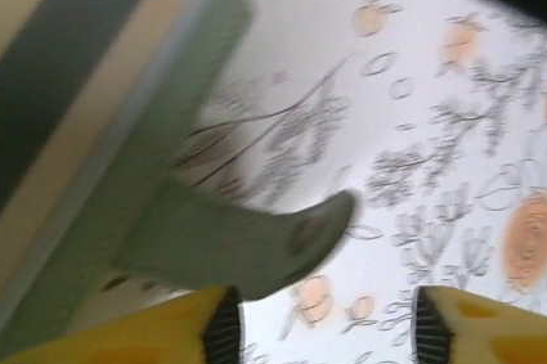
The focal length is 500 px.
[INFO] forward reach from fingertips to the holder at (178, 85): 2.8 cm
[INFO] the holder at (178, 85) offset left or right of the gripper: Left: 3.1 cm
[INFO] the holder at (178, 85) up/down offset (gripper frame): Up: 3.4 cm
